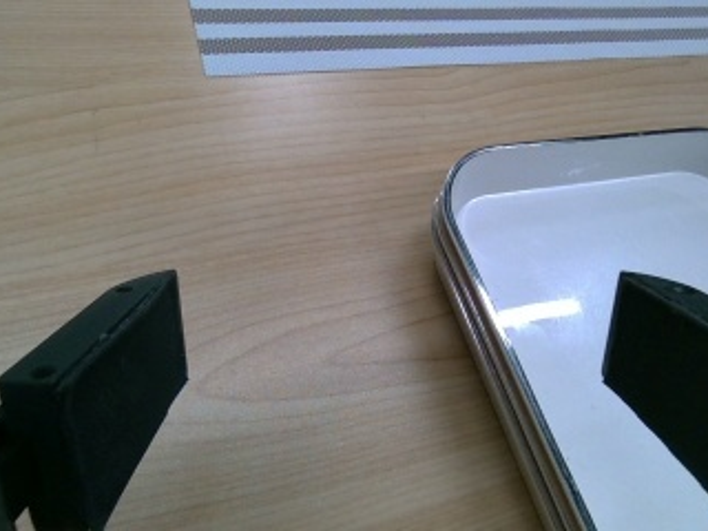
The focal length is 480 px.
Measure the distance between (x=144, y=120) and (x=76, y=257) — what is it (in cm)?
6.4

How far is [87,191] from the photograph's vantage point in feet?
0.535

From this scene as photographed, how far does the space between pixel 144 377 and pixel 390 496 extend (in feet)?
0.269

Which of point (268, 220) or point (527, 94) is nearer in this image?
point (268, 220)

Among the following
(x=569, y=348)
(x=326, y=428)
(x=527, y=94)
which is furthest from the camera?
(x=527, y=94)

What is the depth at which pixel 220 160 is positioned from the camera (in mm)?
181

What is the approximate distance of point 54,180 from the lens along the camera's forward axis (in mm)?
163

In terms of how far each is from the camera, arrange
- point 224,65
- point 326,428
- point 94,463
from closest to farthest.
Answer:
1. point 94,463
2. point 326,428
3. point 224,65

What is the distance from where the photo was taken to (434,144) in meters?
0.207

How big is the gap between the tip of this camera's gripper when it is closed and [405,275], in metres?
0.057

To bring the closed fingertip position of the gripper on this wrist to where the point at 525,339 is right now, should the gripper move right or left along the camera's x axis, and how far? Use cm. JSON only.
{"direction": "right", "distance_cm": 4.8}

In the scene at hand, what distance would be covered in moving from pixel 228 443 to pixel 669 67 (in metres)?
0.315

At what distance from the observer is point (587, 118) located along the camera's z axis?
24.0 centimetres

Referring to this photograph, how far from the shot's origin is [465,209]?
0.608 ft

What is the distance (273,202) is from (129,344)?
0.107 meters

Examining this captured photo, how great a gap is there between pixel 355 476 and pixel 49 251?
0.382 ft

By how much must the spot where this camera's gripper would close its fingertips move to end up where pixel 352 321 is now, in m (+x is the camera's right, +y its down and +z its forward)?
(-0.010, 0.012, 0.043)

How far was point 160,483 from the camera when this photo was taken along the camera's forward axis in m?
0.122

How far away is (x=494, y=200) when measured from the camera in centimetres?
19.0

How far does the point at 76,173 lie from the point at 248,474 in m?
0.119

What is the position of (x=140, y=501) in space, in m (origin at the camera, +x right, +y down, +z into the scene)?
(-0.054, 0.059, 0.119)

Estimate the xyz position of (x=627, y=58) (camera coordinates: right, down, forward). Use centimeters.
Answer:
(16.0, -12.1, 28.0)

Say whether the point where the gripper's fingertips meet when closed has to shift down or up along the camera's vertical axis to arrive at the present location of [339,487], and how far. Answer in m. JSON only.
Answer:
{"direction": "down", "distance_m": 0.054}

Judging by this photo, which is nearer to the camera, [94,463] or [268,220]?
[94,463]

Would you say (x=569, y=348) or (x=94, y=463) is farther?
(x=569, y=348)

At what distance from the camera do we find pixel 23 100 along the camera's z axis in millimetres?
179

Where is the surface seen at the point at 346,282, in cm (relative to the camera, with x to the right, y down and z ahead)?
(-0.3, 0.6, 16.3)
